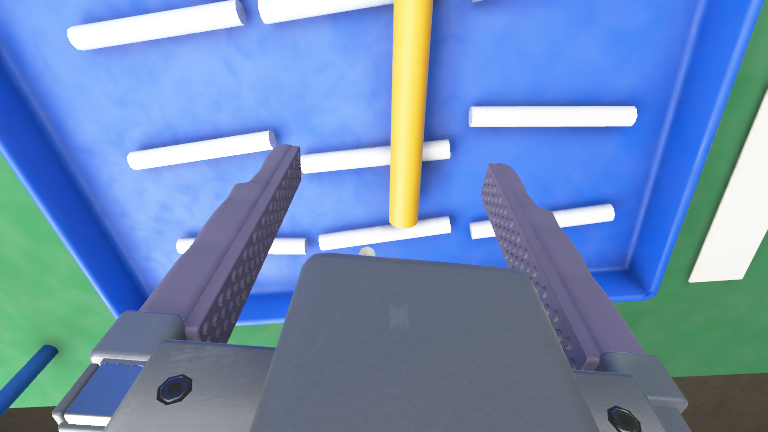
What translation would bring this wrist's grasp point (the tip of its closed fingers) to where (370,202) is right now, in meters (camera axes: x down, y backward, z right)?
(0.006, -0.228, -0.018)

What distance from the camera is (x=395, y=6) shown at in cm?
26.7

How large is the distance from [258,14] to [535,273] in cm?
30.3

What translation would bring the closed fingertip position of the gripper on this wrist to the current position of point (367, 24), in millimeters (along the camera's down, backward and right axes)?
(-136, -139, -17)

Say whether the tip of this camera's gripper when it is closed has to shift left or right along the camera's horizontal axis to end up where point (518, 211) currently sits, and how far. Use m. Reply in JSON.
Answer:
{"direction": "right", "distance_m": 0.042}

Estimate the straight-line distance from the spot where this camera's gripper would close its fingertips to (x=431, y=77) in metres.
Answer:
0.192

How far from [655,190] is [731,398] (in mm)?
2115

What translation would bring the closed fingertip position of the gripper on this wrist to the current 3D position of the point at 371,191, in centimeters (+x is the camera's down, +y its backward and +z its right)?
(-0.6, -22.1, -1.7)

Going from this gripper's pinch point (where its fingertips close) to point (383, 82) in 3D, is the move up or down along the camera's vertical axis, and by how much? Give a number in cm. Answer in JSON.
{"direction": "up", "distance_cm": 9.7}

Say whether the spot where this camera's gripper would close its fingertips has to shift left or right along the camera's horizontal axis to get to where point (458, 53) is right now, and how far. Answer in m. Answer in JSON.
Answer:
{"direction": "right", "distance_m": 0.058}

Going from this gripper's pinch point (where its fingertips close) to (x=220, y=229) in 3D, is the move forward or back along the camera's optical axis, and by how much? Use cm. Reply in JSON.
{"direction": "back", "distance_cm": 6.2}

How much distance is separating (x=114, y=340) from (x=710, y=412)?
255.0 cm

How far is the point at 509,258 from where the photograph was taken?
12.7 centimetres

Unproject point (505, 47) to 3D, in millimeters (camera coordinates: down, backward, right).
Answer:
(-140, -313, 101)

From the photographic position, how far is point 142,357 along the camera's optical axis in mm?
68

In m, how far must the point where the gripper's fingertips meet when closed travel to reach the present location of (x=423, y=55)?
0.151

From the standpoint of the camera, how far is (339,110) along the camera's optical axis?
0.345m

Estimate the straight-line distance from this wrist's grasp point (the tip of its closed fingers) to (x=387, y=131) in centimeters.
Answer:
19.6

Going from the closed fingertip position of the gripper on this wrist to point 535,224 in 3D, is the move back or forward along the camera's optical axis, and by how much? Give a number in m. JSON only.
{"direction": "back", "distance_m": 0.045}

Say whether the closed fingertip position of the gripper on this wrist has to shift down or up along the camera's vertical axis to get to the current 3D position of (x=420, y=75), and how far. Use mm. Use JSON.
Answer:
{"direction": "up", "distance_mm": 86}
